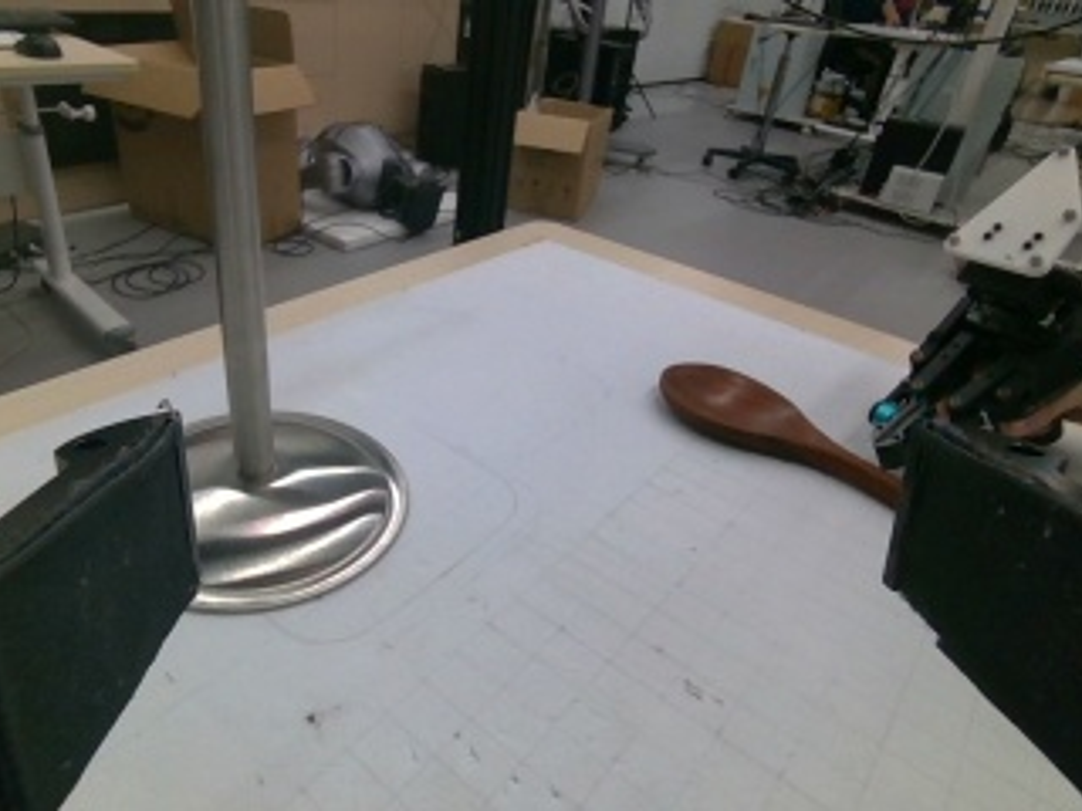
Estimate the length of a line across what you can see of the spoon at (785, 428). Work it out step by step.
Actual size ≈ 12.7 cm
Endpoints: (659, 380), (867, 460)
Size in pixels = √((867 - 659)² + (460 - 380)²) = 223 px
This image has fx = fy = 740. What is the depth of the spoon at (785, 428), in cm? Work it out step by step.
Depth = focal length × actual size / size in pixels = 740 × 12.7 / 223 = 42.1 cm
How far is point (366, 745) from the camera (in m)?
0.26
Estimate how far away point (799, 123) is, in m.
3.99
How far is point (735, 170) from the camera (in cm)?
354.3
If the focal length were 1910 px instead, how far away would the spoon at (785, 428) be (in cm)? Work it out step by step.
Depth = focal length × actual size / size in pixels = 1910 × 12.7 / 223 = 108.8 cm
